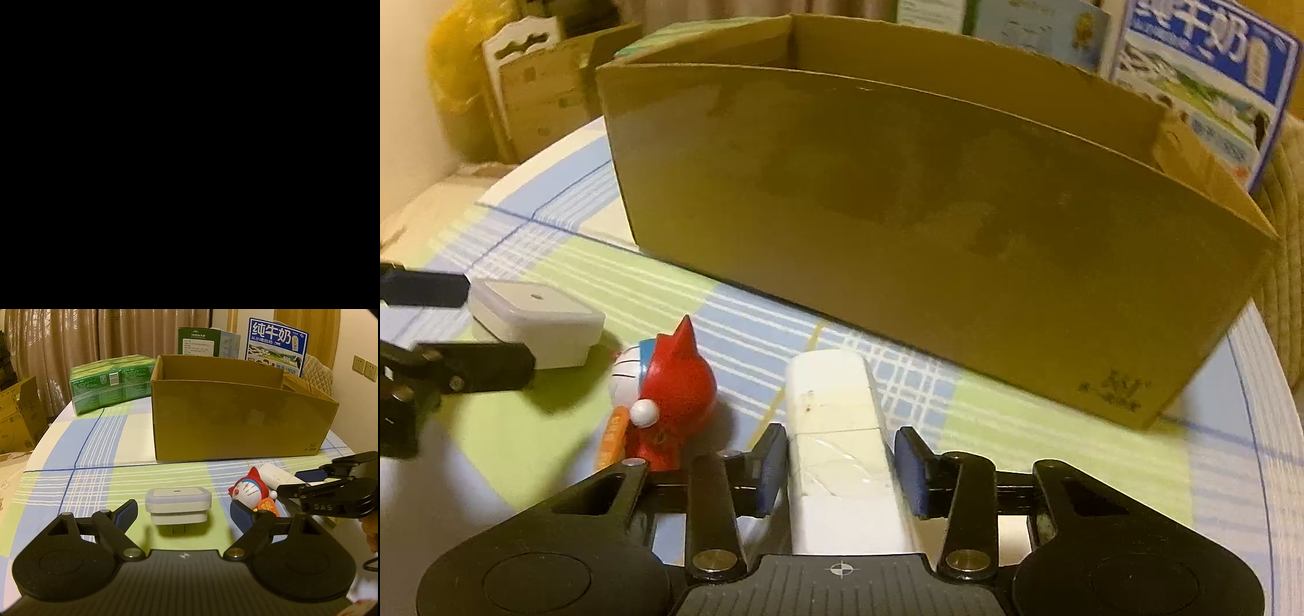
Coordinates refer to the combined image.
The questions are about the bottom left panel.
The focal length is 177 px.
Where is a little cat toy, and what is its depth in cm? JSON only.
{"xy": [251, 492], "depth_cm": 18.2}
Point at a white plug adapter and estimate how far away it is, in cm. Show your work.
Location: (178, 505)
Edges: (145, 508), (211, 505)
Span in pixels = √((211 - 145)² + (508 - 505)²) = 66 px
Real span ≈ 6.0 cm
Depth = focal length × real span / span in pixels = 177 × 6.0 / 66 = 16.1 cm
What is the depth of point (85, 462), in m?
0.262
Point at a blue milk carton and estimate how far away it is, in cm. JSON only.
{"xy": [276, 344], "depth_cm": 46.3}
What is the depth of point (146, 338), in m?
1.106
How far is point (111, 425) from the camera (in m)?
0.348
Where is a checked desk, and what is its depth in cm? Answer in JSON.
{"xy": [99, 455], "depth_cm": 27.8}
